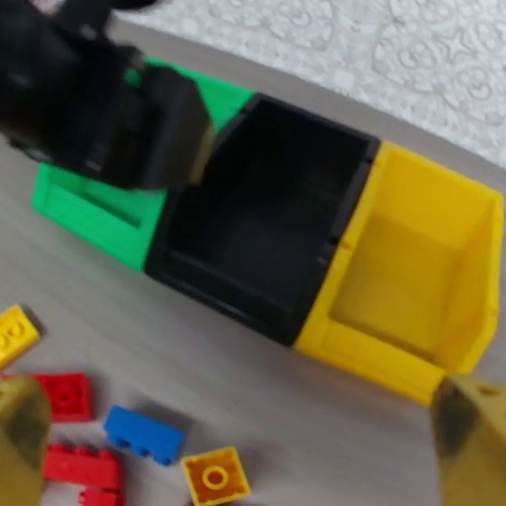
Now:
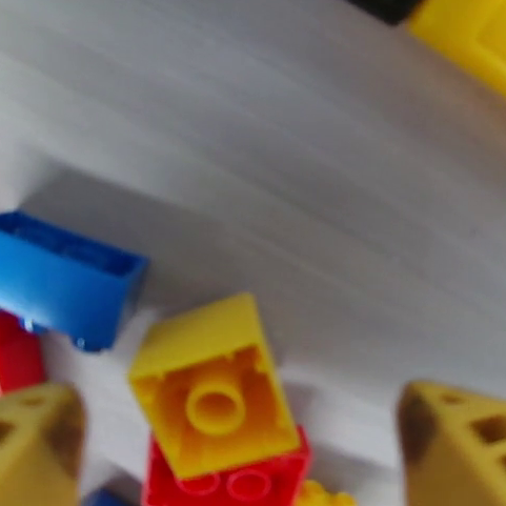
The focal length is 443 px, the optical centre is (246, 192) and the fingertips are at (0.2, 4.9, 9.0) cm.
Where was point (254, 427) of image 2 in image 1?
[231, 488]
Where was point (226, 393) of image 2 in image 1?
[219, 471]
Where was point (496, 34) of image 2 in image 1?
[328, 342]
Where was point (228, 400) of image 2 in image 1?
[220, 474]
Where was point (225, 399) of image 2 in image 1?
[219, 474]
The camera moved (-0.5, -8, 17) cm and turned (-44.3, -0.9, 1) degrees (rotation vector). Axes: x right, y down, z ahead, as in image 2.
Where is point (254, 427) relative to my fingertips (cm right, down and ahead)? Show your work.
In image 1: (231, 488)
Lens distortion: too large to triangulate
Depth ≈ 9.7 cm
Right of the camera ≈ 0.2 cm
Down from the camera ≈ 5.8 cm
From the fingertips = (right, down, depth) - fingertips = (0.2, 5.8, 9.7) - (0.2, 4.9, 9.0) = (0.0, 0.9, 0.7) cm
Is that point where the fingertips would close? maybe
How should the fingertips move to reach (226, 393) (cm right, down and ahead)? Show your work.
In image 1: (219, 471)
Lens distortion: too large to triangulate
Depth ≈ 9.3 cm
Right of the camera ≈ -0.4 cm
Down from the camera ≈ 4.6 cm
From the fingertips = (right, down, depth) - fingertips = (-0.4, 4.6, 9.3) - (0.2, 4.9, 9.0) = (-0.6, -0.3, 0.3) cm
Is that point where the fingertips would close? yes
